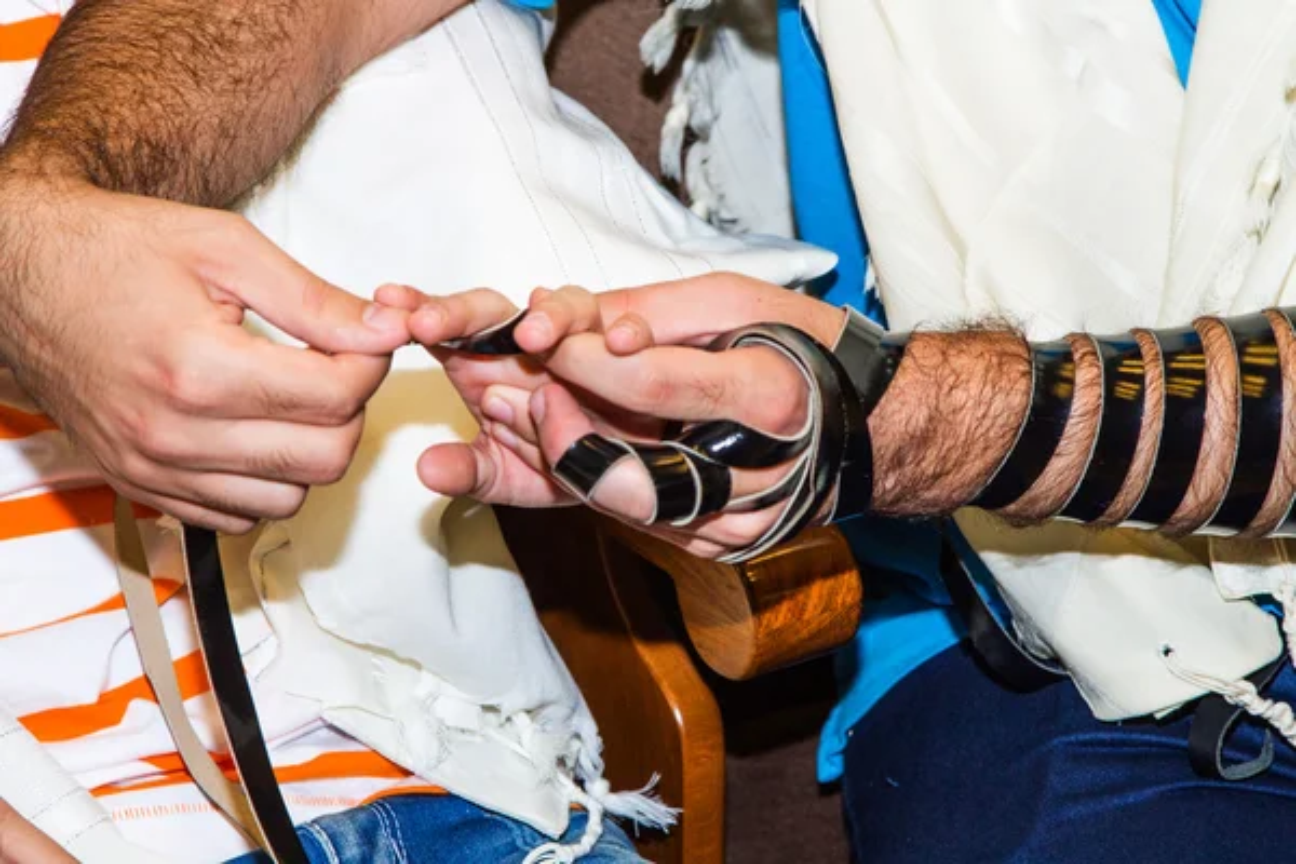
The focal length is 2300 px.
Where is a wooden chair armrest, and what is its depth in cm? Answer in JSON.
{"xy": [761, 599], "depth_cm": 87.1}
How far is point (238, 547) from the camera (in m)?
0.922
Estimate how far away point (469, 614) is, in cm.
89.8
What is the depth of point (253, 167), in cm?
86.7
